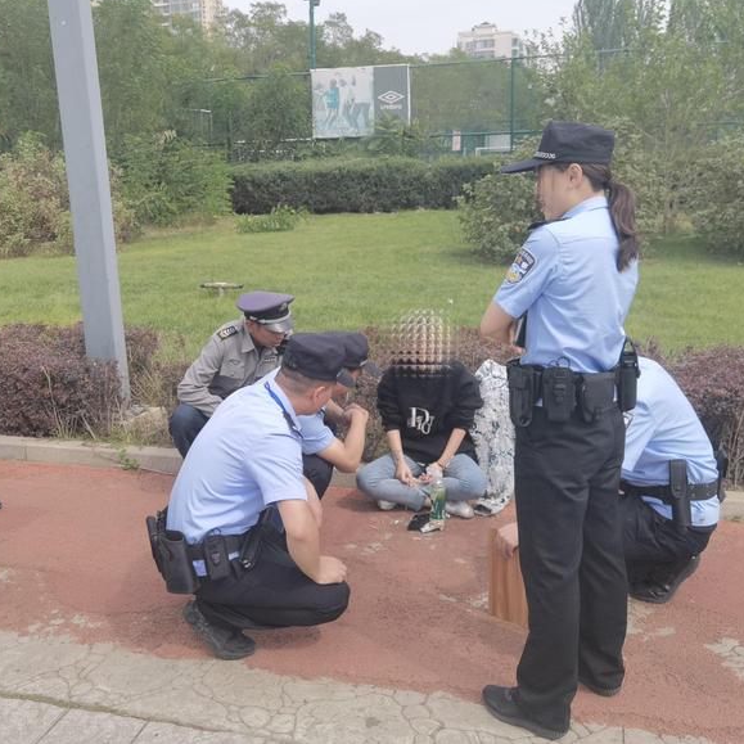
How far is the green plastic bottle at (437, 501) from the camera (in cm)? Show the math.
Edges: (436, 474), (438, 530)
True size ≈ 27.1 cm
Size in pixels = √((438 − 436)² + (530 − 474)²) = 56 px
Focal length ≈ 910 px
Depth = focal length × true size / size in pixels = 910 × 27.1 / 56 = 440.4 cm
